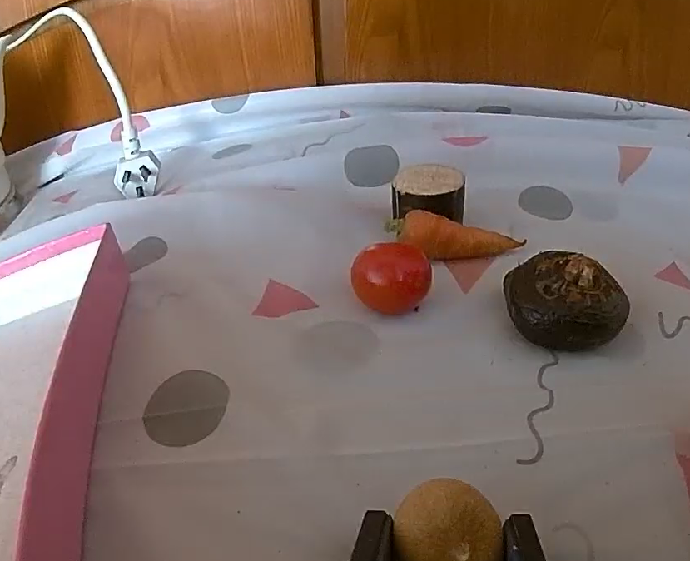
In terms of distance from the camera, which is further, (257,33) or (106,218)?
(257,33)

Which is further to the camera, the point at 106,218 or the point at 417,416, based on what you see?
the point at 106,218

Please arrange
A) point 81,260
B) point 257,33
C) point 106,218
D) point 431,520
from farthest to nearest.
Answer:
point 257,33 > point 106,218 > point 81,260 > point 431,520

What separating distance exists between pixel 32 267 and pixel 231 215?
107 mm

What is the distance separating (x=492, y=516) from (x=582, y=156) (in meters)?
0.25

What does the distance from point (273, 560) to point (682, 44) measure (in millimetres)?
528

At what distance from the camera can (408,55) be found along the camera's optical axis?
41.6cm

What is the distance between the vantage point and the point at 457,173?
248 millimetres

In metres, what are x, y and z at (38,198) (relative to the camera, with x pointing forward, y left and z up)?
(0.384, 0.266, 0.084)

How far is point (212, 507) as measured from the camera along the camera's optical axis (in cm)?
12.6

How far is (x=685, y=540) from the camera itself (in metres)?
0.10

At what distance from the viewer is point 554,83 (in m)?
0.42

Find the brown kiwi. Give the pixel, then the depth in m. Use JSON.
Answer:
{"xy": [449, 552], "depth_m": 0.094}

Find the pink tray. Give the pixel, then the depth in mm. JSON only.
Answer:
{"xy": [67, 448], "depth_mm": 125}

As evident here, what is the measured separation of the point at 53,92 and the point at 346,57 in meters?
0.28

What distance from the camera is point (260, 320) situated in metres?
0.20

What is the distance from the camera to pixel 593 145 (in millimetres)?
288

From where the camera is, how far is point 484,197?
27.8cm

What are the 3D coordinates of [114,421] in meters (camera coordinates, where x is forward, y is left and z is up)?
(0.156, 0.080, -0.043)
